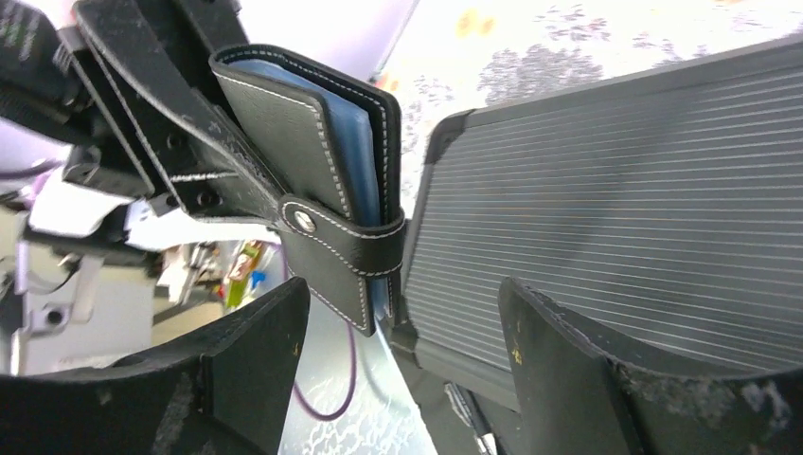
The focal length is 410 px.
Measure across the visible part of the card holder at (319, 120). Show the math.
Physical size ≈ 10.8 cm
Opposite edges: (291, 52), (394, 320)
Size in pixels = √((394 - 291)² + (320 - 52)²) = 287 px
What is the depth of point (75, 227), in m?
0.443
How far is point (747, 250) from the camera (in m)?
0.171
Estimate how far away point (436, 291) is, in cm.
30.9
